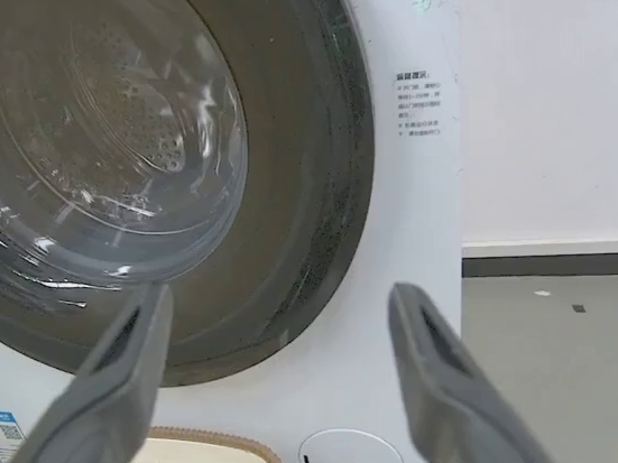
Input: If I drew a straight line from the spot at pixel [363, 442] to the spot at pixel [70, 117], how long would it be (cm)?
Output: approx 43.0 cm
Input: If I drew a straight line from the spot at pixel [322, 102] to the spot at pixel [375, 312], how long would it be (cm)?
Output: approx 19.8 cm
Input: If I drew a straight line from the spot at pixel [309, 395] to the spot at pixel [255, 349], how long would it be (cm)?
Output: approx 9.8 cm
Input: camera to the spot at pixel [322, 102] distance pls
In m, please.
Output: Around 0.374 m.
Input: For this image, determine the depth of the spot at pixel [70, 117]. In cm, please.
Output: 49.2 cm, roughly.
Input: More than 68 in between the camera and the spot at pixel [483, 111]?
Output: No.
